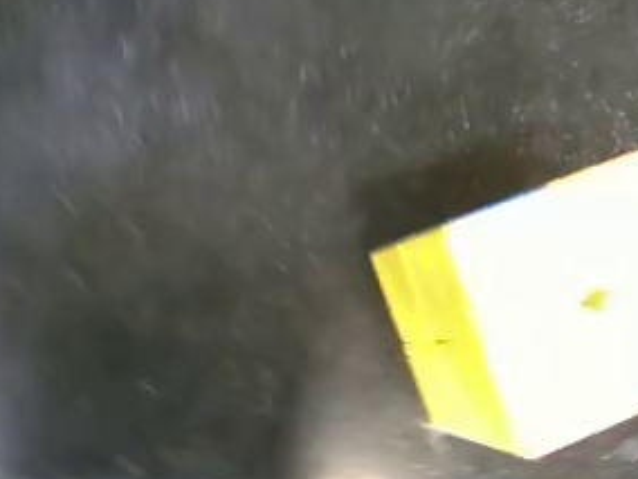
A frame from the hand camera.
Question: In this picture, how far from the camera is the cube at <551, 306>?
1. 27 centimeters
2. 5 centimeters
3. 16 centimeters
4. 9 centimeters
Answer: 3.

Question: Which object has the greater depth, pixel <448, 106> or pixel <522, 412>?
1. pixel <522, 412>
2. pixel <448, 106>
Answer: 2.

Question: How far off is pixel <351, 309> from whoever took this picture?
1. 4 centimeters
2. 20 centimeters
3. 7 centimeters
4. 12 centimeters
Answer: 2.

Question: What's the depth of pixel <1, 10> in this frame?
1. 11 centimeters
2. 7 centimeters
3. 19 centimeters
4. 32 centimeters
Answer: 3.

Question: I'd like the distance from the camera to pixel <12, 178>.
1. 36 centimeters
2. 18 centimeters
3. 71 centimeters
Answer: 2.

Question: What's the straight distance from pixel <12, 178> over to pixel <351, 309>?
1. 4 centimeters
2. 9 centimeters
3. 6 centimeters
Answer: 2.

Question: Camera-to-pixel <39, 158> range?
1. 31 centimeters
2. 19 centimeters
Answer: 2.

